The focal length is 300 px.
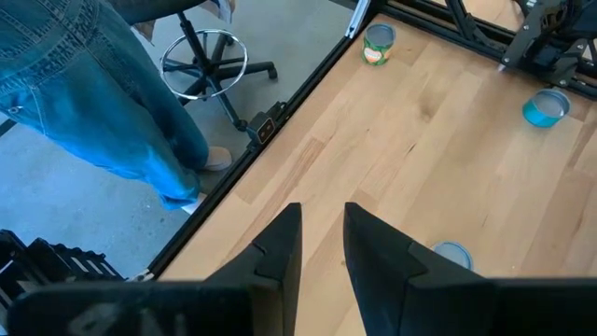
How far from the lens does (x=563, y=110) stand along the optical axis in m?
0.545

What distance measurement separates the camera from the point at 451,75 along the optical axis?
2.085 ft

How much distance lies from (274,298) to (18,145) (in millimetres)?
2172

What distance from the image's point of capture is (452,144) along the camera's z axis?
0.570 metres

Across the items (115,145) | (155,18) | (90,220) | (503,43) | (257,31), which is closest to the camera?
(503,43)

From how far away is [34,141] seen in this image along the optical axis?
5.281 ft

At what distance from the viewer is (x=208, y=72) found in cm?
155.0

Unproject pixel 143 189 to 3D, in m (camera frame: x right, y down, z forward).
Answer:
(-0.736, 0.116, 1.438)

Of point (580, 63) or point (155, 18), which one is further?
point (155, 18)

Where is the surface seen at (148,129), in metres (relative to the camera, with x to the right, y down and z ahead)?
(-0.431, -0.108, 0.875)

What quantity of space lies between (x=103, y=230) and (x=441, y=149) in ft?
4.781

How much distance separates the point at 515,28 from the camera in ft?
2.202

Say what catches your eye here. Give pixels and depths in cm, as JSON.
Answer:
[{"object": "desk", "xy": [374, 148], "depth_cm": 58.0}, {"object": "stool", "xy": [206, 61], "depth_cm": 153.2}]

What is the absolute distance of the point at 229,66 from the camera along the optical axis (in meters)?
1.618

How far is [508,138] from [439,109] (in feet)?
0.446

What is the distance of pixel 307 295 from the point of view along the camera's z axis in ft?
1.583

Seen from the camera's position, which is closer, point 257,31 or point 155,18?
point 155,18

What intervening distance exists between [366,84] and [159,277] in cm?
55.0
